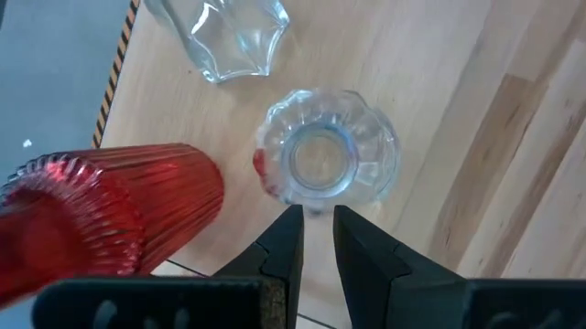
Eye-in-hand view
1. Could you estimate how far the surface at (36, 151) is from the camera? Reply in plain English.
The range from the camera to the surface at (36, 151) is 131.3 centimeters.
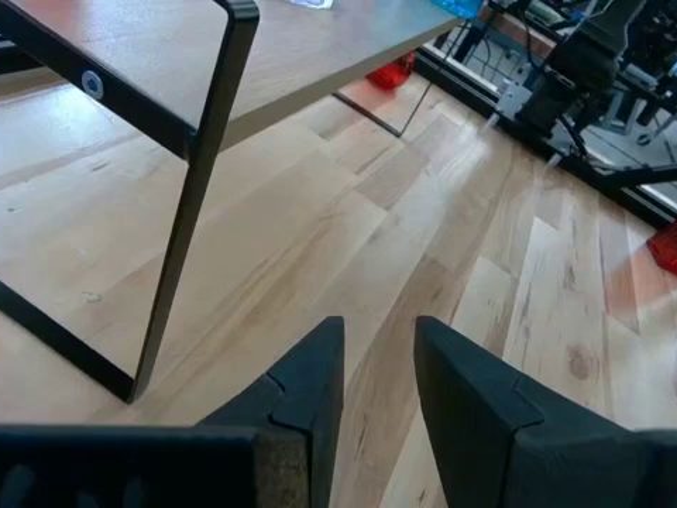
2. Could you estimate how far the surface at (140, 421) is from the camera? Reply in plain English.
The range from the camera to the surface at (140, 421) is 20.3 centimeters.
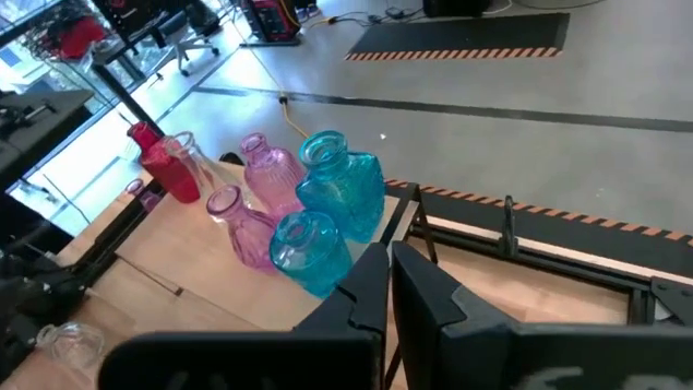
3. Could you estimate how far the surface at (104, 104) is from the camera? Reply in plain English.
The range from the camera to the surface at (104, 104) is 328.4 centimeters.
